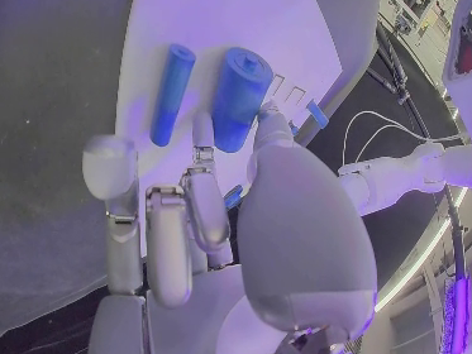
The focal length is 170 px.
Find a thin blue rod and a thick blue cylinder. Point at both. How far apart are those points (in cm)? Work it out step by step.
Thin blue rod: pixel (172, 92), depth ~ 8.1 cm
Thick blue cylinder: pixel (241, 95), depth ~ 10.1 cm
Gap in the image plane ~ 3.6 cm
Depth gap = 10.1 - 8.1 = 2.0 cm
Distance = sqrt(gap in the image plane**2 + depth gap**2) = sqrt(3.6**2 + 2.0**2) = 4.1 cm
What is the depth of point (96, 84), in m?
0.065
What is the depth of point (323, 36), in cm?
16.0
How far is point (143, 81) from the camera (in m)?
0.079
